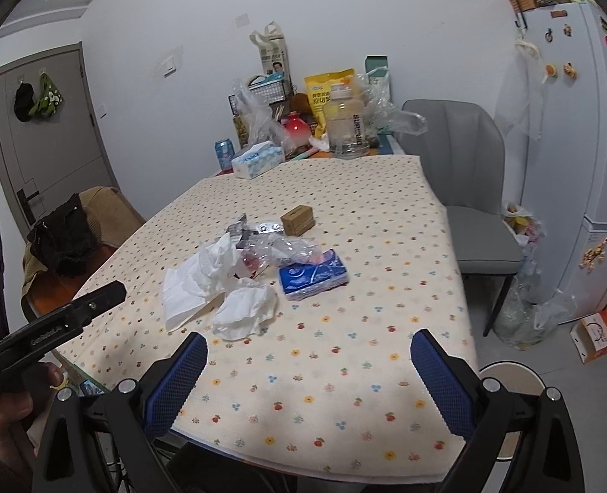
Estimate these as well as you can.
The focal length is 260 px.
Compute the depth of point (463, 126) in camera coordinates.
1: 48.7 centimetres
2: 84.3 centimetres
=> 2
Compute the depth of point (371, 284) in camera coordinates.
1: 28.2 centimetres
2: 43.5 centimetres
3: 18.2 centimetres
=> 1
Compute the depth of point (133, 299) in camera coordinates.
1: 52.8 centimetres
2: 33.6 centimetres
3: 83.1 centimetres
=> 2
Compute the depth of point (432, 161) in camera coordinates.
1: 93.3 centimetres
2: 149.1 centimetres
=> 1
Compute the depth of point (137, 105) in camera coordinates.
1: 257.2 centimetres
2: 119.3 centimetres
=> 2
